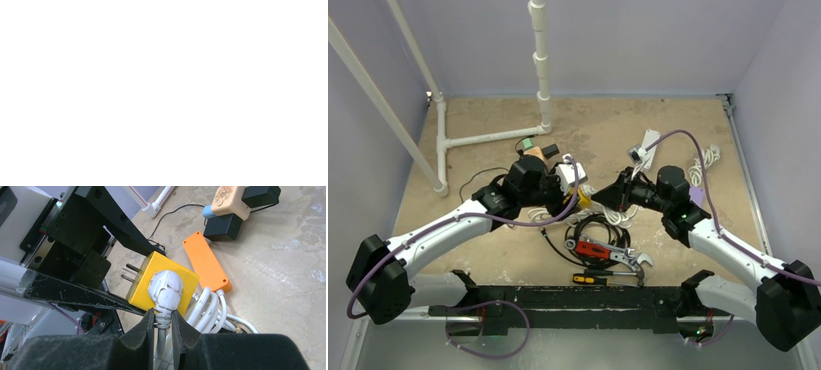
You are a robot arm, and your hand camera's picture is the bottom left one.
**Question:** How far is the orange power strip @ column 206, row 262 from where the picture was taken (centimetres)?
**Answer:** 33.2 centimetres or so.

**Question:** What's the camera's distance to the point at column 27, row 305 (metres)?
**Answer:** Its depth is about 0.850 metres.

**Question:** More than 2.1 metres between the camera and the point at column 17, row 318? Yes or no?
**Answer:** no

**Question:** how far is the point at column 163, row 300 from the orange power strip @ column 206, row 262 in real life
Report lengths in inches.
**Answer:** That's roughly 8.5 inches.

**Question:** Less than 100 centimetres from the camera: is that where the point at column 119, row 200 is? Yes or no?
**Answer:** yes

